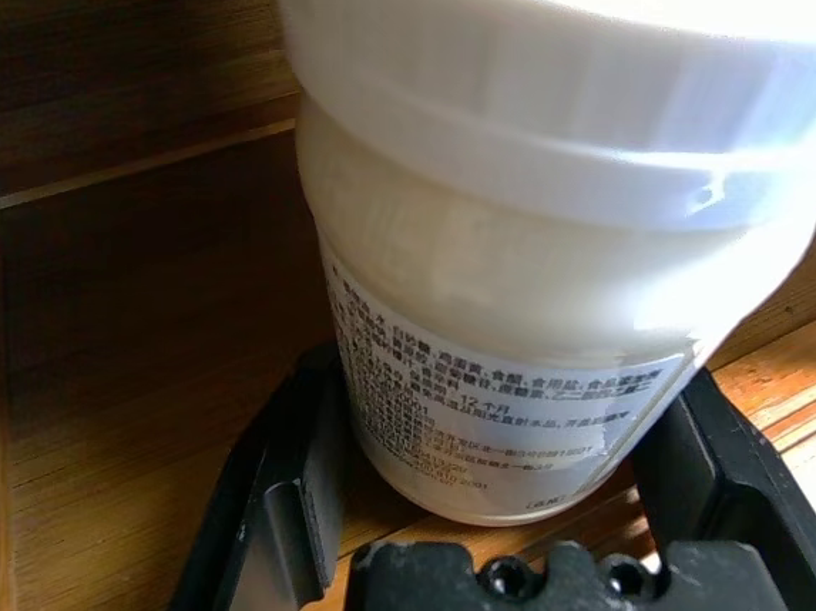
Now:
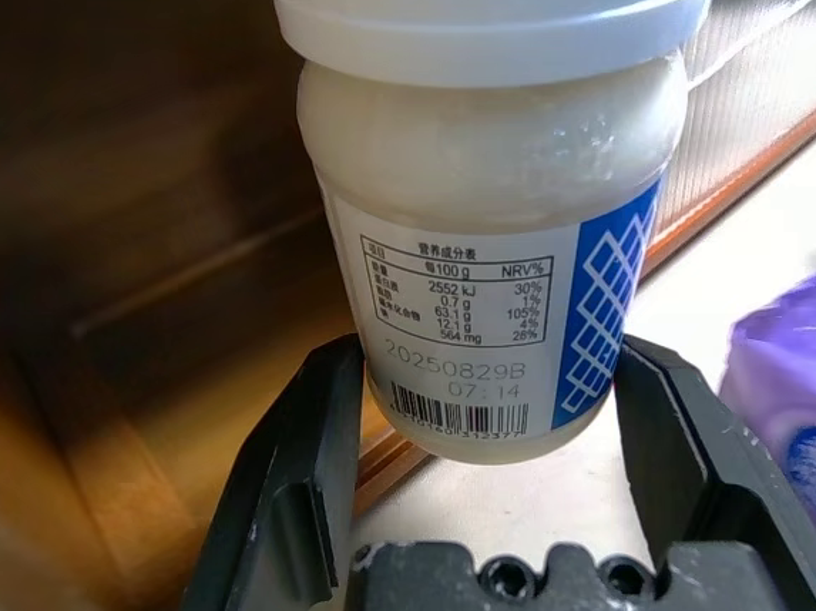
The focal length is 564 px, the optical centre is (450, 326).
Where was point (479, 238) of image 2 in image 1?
moved
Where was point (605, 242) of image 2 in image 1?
moved
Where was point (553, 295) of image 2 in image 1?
moved
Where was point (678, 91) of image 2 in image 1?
moved
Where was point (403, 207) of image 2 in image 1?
moved
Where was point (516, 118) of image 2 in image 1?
moved
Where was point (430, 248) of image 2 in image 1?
moved
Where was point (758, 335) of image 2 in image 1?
out of view
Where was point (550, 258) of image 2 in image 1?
moved
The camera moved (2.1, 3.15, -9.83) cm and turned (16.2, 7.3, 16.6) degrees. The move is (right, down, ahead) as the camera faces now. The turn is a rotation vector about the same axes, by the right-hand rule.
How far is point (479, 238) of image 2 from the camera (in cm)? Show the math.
Match in image 1: it moved, so can't triangulate
Depth ≈ 6.9 cm
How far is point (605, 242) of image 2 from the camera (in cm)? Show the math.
Match in image 1: it moved, so can't triangulate
Depth ≈ 7.5 cm
